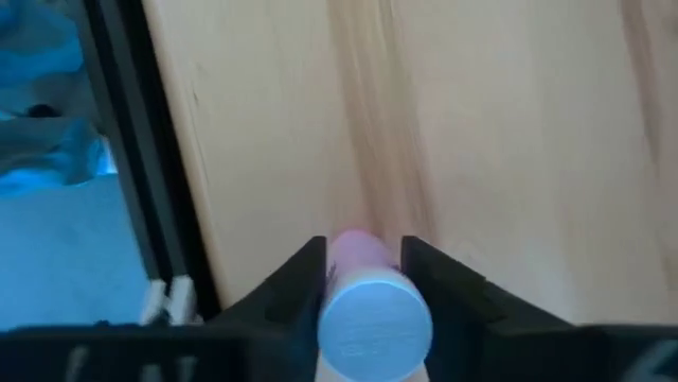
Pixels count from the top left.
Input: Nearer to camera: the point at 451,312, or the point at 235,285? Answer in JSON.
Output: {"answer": "point at 451,312"}
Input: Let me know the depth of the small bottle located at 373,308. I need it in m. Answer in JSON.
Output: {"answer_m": 0.072}
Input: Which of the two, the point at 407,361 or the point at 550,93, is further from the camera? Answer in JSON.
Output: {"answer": "point at 550,93"}
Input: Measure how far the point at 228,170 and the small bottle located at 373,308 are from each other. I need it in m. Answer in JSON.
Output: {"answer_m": 0.096}
